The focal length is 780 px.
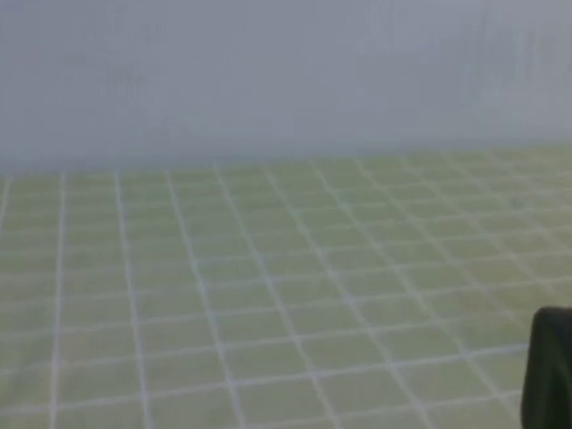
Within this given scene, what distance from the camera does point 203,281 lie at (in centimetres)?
54.6

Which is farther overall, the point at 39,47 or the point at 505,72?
the point at 505,72

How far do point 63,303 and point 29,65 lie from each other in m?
0.276

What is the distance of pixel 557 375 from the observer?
100mm

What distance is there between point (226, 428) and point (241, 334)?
8.9 centimetres

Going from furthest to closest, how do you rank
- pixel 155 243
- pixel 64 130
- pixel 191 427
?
pixel 64 130
pixel 155 243
pixel 191 427

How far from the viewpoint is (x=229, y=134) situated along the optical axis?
0.775 meters

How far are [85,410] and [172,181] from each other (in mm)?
337

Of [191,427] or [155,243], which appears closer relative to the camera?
[191,427]

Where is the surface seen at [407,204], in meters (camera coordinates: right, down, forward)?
(0.104, -0.008, 0.673)

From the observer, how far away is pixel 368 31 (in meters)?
0.775

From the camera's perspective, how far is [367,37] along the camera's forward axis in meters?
0.778

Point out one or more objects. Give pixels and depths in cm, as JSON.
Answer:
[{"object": "pale wall", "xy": [268, 7], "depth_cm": 73.6}]

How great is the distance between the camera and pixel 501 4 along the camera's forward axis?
797mm

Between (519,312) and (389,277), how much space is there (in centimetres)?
9.1

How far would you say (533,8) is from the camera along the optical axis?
2.648 ft

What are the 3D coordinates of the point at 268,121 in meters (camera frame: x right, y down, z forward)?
(-0.018, -0.093, 0.781)

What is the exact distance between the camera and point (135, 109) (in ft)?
2.431
